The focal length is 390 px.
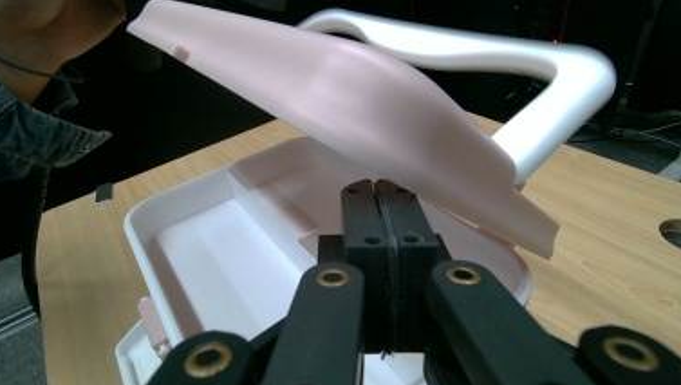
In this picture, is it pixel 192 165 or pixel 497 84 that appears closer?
pixel 192 165

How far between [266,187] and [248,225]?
43 mm

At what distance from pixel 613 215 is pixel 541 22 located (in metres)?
1.753

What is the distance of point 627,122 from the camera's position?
68.88 inches

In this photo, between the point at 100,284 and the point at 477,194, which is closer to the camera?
the point at 477,194

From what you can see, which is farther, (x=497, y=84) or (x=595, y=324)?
(x=497, y=84)

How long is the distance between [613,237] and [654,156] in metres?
1.579

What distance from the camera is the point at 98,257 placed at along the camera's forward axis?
17.21 inches

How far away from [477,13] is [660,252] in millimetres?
1700

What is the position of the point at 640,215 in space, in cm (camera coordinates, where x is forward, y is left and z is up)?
(39.3, -30.3, -2.4)

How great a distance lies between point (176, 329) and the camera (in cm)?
18.3

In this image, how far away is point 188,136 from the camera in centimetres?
104.4

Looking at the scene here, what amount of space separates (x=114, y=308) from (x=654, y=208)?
0.545m

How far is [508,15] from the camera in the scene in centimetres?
167.6

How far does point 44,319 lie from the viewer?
0.374m

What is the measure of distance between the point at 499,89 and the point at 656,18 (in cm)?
72.3

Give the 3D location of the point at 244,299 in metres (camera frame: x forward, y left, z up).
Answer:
(0.228, 0.055, -0.061)

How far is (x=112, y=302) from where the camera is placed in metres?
0.381

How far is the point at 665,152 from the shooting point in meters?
1.574

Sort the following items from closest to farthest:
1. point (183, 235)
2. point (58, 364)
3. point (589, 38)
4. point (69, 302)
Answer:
point (183, 235) → point (58, 364) → point (69, 302) → point (589, 38)

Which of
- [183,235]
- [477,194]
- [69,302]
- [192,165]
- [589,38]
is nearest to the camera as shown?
[477,194]

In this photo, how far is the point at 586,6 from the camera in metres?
1.750

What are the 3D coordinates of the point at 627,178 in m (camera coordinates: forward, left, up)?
(0.444, -0.328, 0.017)
